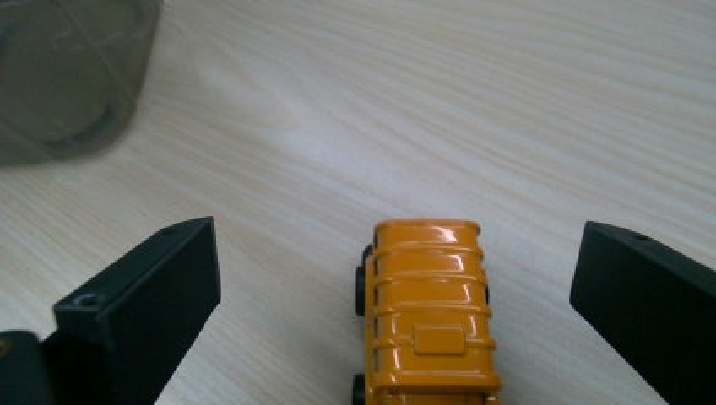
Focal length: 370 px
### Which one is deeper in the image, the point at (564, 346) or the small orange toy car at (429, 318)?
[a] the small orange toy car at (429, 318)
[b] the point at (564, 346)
[b]

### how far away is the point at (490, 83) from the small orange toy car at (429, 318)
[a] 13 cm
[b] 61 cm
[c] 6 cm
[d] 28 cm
[a]

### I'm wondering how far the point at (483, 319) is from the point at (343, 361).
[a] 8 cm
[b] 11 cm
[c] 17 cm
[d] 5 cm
[d]

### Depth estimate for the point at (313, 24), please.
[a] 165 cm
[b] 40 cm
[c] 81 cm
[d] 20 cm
[d]

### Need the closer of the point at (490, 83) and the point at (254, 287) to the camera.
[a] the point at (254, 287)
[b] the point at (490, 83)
[a]

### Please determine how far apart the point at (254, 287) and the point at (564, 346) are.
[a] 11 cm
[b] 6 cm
[a]

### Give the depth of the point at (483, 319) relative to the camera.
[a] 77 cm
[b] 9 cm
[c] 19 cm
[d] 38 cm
[b]

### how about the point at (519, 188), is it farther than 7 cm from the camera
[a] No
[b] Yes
[b]

